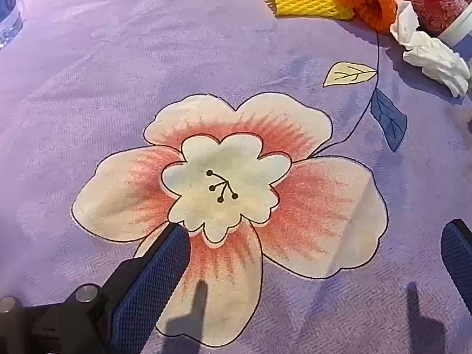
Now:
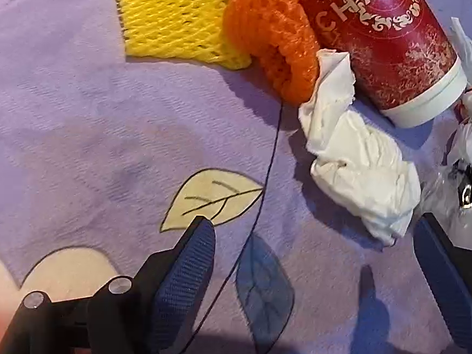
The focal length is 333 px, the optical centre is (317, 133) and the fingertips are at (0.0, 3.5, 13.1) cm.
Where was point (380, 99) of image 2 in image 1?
[434, 28]
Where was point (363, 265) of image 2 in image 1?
[445, 107]
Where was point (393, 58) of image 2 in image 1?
out of view
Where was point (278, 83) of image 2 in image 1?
[373, 23]
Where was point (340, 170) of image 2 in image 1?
[420, 47]
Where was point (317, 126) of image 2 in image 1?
[402, 31]
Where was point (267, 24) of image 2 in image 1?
out of view
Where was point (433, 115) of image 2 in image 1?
[467, 32]
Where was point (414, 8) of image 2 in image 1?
out of view
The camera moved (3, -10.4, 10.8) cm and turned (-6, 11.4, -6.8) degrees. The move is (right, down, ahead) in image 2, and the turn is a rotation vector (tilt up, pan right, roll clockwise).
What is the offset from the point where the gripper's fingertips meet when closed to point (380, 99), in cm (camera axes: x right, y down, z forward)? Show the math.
Same point in image 1: (434, 28)
Lens distortion: too large to triangulate
Estimated depth ≈ 20.0 cm
Right of the camera = (x - centre x) × depth / focal length = (380 - 317) × 20.0 / 333 = 3.8 cm
Down from the camera = (y - centre y) × depth / focal length = (99 - 133) × 20.0 / 333 = -2.0 cm
From the fingertips = (right, down, depth) - fingertips = (3.8, -2.0, 20.0) - (0.0, 3.5, 13.1) = (3.8, -5.5, 6.9) cm
Between the fingers? no
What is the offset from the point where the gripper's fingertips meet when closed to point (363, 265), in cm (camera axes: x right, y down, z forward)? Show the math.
Same point in image 1: (445, 107)
Lens distortion: small
Corrected for the turn = (445, 107) rotated by (6, -11.4, 6.8) degrees = (379, 85)
Parallax in y = 85 - 265 = -180 px
Pixels from centre = 85 - 133 = -48 px
Depth = (focal length × move down - pixels from centre × move ahead) / parallax = (333 × (-10.4) - (-48) × 10.8) / (-180) = (-3463.2 - (-518.4)) / (-180) = -2944.8 / (-180) = 16.4 cm
Right of the camera ≈ 2.4 cm
Down from the camera ≈ 6.9 cm
From the fingertips = (right, down, depth) - fingertips = (2.4, 6.9, 16.4) - (0.0, 3.5, 13.1) = (2.4, 3.4, 3.3) cm
Between the fingers? no
